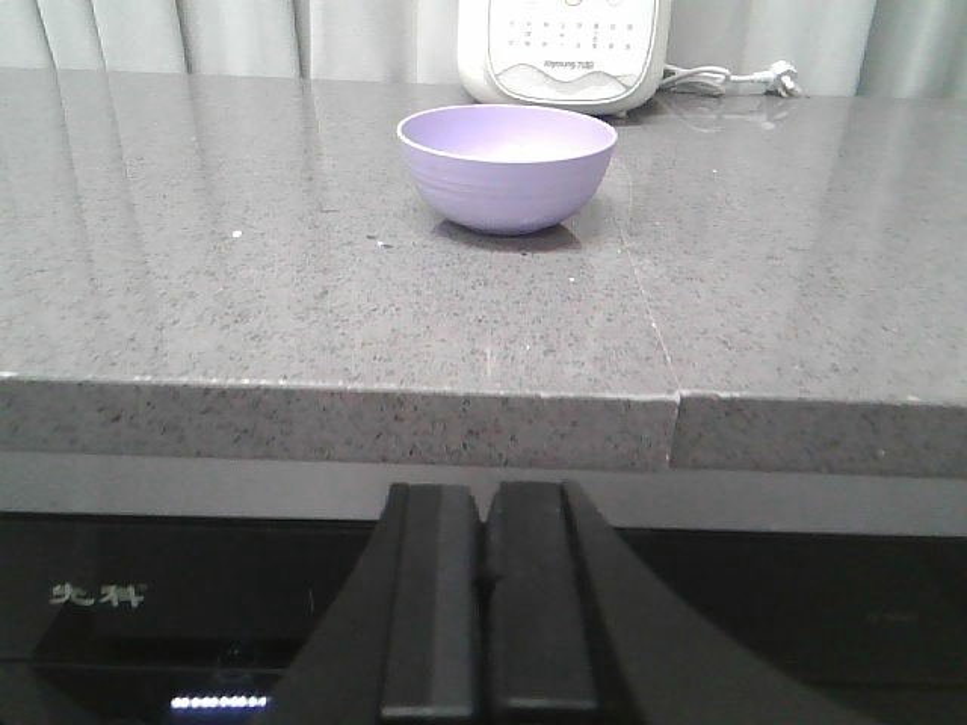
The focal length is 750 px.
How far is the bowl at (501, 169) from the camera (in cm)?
43.5
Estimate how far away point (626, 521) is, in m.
0.37
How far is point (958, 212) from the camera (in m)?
0.53
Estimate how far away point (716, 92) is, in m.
0.85
